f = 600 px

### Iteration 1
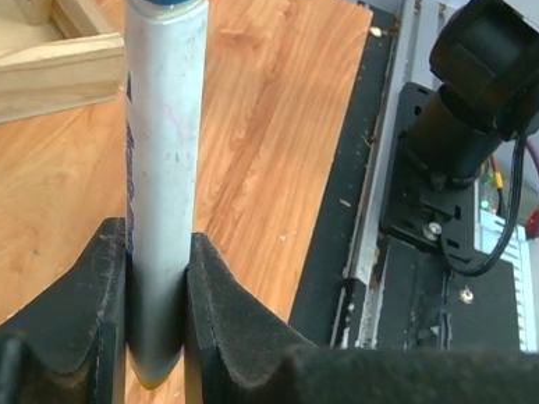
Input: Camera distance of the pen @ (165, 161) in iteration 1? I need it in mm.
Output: 96

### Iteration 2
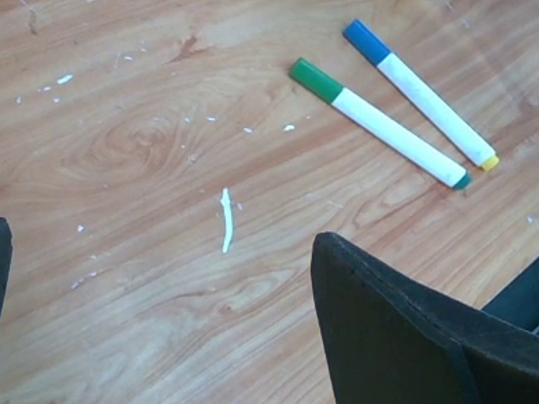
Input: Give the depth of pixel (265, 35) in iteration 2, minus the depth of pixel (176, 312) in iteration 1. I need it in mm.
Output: 239
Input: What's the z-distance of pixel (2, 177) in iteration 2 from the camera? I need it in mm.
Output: 252
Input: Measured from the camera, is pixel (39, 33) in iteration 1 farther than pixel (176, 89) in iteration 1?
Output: Yes
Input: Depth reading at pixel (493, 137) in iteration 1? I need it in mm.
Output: 474
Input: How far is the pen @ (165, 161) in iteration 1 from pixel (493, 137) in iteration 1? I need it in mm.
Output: 421
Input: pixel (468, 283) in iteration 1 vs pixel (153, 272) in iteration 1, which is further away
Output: pixel (468, 283) in iteration 1
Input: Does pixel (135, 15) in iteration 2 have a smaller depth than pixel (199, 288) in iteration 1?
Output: No
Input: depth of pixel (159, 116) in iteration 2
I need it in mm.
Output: 302
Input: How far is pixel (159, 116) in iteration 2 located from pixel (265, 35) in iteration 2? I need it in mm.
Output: 94
